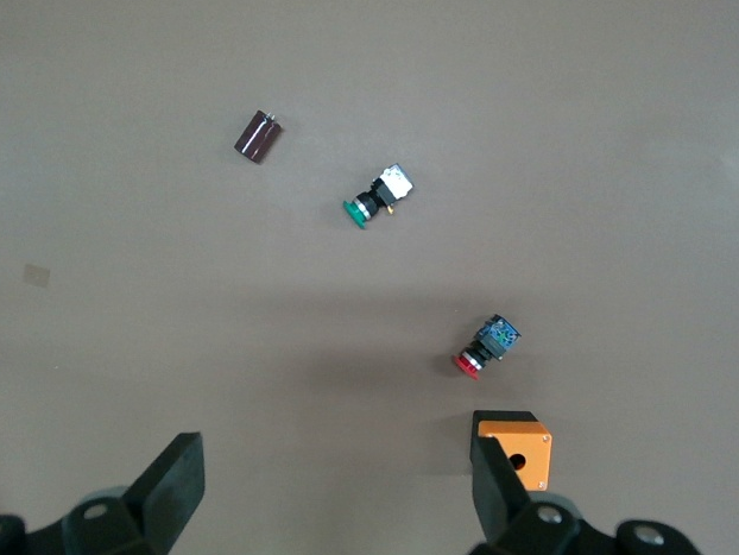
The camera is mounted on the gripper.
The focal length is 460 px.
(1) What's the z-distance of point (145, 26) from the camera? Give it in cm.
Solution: Its depth is about 51.5 centimeters.
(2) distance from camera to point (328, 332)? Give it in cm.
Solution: Estimated at 56.5 centimeters.
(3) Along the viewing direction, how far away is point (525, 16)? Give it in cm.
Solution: About 51.6 centimeters.
